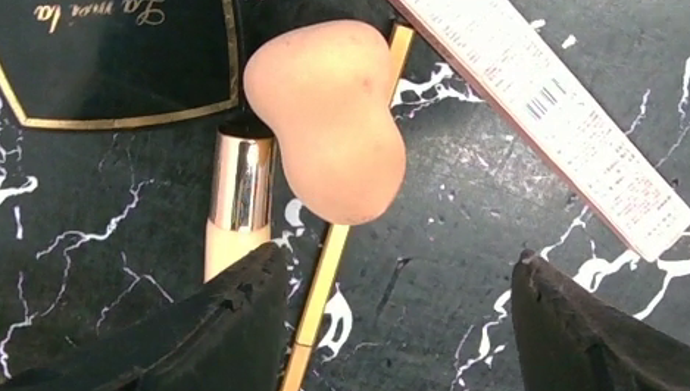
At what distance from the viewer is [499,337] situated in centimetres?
22.8

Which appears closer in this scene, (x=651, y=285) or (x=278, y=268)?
(x=278, y=268)

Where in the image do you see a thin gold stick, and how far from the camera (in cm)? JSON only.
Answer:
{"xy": [312, 296], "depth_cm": 21.6}

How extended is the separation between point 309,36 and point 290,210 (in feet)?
0.22

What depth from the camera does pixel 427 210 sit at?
206 mm

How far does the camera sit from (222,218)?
0.19 meters

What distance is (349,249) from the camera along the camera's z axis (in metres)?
0.21

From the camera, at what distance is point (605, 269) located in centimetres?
21.5

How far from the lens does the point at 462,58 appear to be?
169 mm

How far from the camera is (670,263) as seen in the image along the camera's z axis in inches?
8.42

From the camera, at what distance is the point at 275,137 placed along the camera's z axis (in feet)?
0.56

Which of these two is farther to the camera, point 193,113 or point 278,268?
point 193,113

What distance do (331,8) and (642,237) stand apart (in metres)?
0.12

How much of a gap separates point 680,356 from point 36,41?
160 millimetres

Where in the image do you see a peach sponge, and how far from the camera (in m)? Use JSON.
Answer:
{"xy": [327, 119], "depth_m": 0.158}

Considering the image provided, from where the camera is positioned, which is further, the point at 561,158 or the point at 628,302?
the point at 628,302

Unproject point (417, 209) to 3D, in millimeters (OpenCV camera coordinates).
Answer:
(24, 5, 206)

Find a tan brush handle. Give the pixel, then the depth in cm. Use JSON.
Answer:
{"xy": [236, 200], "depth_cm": 18.8}

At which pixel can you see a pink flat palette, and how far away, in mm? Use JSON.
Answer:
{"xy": [525, 78], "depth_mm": 171}

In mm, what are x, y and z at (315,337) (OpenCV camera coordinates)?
(-10, 49, 224)

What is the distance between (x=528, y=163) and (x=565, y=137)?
22 millimetres
